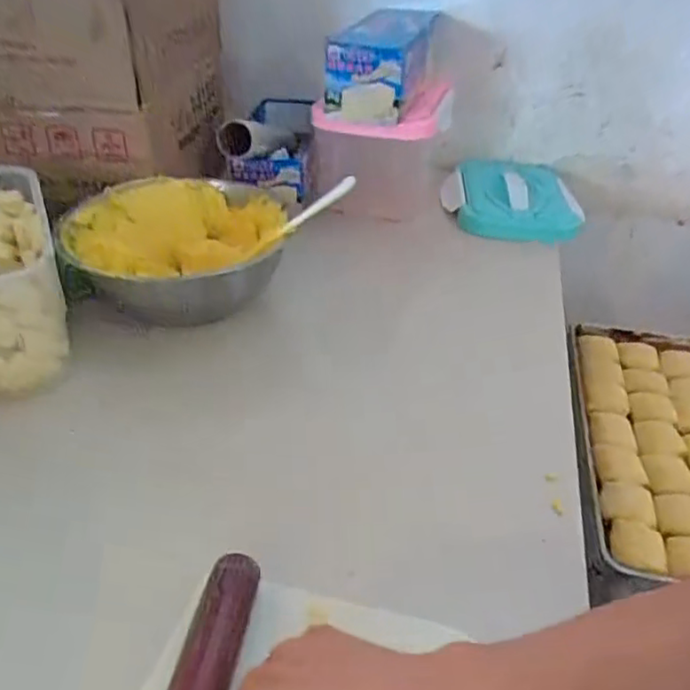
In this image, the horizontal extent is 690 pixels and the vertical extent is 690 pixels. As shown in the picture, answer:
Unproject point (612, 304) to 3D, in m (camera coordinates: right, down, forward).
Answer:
(0.429, -0.065, 0.992)

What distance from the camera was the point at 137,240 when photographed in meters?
0.642

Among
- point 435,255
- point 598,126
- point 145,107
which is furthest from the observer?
point 598,126

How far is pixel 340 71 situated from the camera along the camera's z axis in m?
0.659

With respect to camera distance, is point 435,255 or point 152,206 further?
point 435,255

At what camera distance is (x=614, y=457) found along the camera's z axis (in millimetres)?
651

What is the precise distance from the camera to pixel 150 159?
0.664 m

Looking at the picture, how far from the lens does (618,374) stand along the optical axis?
0.752 meters

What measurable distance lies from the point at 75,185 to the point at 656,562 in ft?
2.241

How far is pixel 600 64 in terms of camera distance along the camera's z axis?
2.767 ft

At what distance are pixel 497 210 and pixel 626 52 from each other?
28.9 cm

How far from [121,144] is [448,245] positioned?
41.2cm

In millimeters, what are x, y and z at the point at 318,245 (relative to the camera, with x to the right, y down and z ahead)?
(-31, -118, 731)

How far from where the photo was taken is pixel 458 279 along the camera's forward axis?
0.814m

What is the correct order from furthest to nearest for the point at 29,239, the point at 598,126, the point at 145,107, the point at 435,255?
the point at 598,126 → the point at 435,255 → the point at 145,107 → the point at 29,239

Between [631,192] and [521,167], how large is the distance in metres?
0.176

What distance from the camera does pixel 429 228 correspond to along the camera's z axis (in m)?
0.798

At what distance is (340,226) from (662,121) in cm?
54.0

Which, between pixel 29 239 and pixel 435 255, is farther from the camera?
pixel 435 255

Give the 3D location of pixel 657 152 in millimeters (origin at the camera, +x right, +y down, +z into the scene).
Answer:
(465, -287, 918)

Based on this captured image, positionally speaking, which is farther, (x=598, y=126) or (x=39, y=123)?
(x=598, y=126)

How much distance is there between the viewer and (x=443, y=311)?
804 mm

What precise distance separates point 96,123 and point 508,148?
23.12 inches
